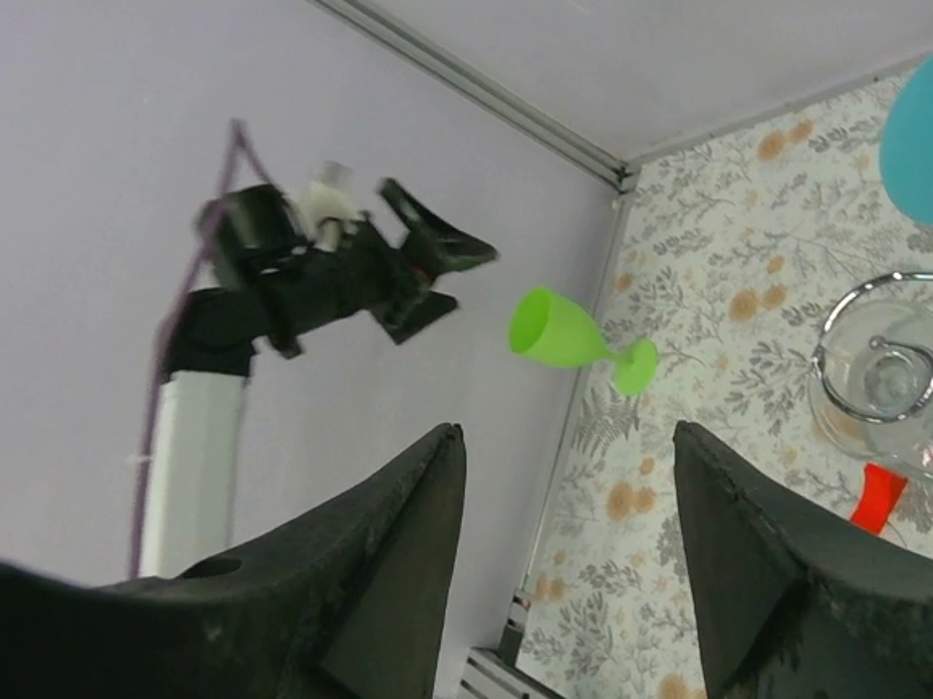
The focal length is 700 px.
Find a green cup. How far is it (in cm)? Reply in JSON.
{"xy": [552, 328], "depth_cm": 75.6}
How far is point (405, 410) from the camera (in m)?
0.896
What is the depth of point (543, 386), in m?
1.015
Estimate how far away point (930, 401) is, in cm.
23.0
